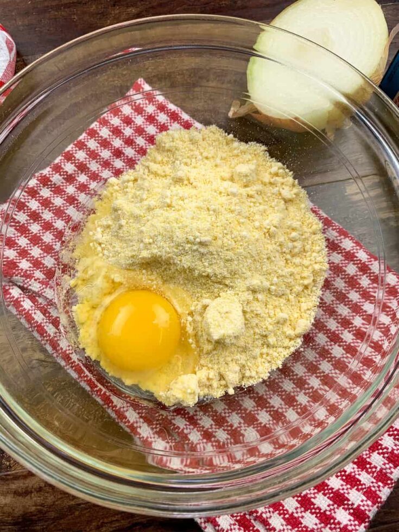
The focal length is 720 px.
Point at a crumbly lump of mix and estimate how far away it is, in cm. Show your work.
Position in the image: (207, 260)
Endpoints: (176, 130), (233, 393)
Apparent size = √((233 − 176)² + (393 − 130)²) = 269 px
Real size ≈ 13.2 cm
Distance from the camera = focal length × real size / apparent size = 720 × 13.2 / 269 = 35.3 cm
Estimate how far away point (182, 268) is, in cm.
34.7
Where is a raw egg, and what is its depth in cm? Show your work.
Position in the image: (138, 330)
Endpoints: (101, 352), (175, 310)
Apparent size = √((175 − 101)² + (352 − 310)²) = 85 px
Real size ≈ 4.1 cm
Distance from the camera = focal length × real size / apparent size = 720 × 4.1 / 85 = 34.7 cm
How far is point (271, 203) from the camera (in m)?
0.36
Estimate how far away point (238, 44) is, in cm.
37.1
